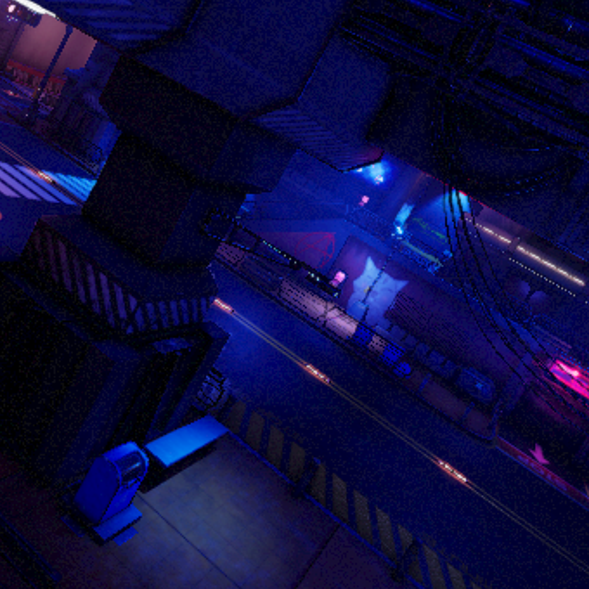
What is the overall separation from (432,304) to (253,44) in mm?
25558

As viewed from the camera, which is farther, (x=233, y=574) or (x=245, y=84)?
(x=233, y=574)

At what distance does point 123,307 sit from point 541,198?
8.65 meters

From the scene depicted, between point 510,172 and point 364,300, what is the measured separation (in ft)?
71.2

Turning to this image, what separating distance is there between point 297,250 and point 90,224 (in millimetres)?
23818

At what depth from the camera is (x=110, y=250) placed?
1109 centimetres

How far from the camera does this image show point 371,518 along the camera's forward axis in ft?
50.7

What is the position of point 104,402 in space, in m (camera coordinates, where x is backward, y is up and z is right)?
(-10.50, -1.85, -3.35)

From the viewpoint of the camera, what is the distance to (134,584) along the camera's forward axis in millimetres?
9843

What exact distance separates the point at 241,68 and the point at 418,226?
4427cm

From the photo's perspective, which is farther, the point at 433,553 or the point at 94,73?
the point at 94,73

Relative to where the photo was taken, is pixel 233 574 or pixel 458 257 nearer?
pixel 233 574

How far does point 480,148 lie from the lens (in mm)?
11562

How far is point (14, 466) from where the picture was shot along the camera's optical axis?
423 inches

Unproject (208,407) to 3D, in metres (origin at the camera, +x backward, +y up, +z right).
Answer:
(-15.24, -2.87, -2.19)

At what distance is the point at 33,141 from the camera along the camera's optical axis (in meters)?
32.8

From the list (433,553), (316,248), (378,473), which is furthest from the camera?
(316,248)

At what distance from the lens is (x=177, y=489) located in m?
12.4

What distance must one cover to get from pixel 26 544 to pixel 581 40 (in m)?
12.0

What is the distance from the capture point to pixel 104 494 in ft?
33.5

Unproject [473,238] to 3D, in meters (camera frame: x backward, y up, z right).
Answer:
(-36.78, 3.99, 12.30)

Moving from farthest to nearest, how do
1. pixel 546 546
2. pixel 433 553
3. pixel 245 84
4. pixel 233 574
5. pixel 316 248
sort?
pixel 316 248 → pixel 546 546 → pixel 433 553 → pixel 233 574 → pixel 245 84

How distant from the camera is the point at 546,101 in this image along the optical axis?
26.3 ft
